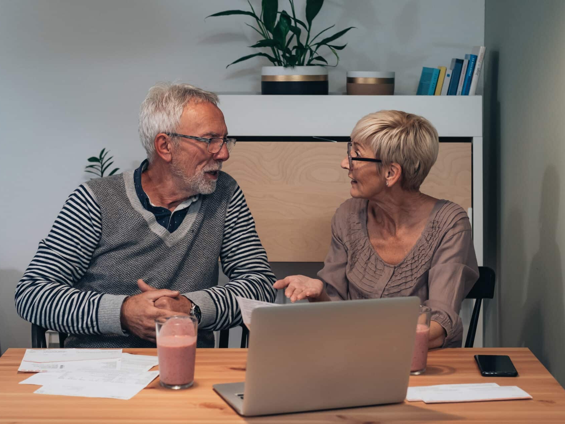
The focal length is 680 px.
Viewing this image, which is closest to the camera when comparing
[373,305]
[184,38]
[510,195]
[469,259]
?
[373,305]

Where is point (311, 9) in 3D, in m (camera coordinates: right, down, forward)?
(0.13, -0.92, 3.08)

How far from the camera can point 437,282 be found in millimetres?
2004

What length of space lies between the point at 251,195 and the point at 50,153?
1155mm

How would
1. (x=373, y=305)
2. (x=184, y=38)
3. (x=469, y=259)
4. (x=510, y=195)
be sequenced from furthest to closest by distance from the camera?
1. (x=184, y=38)
2. (x=510, y=195)
3. (x=469, y=259)
4. (x=373, y=305)

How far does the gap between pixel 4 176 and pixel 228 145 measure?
1.59 m

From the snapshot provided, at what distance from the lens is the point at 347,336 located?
1.27 metres

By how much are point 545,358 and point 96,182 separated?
168 centimetres

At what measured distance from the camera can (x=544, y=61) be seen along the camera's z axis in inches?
95.9

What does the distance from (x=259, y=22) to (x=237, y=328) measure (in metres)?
1.59

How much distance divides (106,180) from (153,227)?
23cm

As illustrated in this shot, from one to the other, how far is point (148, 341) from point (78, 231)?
1.35 ft

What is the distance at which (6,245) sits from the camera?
3539mm

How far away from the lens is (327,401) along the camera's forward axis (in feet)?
4.31

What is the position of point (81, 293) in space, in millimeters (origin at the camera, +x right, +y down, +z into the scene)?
(-597, 242, 2037)

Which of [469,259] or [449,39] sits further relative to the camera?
[449,39]

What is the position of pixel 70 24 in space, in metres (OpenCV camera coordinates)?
(-1.06, -0.94, 3.43)

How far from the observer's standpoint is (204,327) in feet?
6.88

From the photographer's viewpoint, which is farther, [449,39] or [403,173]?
[449,39]

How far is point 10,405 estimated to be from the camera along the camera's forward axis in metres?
1.36

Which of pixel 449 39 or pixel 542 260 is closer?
pixel 542 260

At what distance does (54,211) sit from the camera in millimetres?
3528

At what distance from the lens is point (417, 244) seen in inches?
83.9
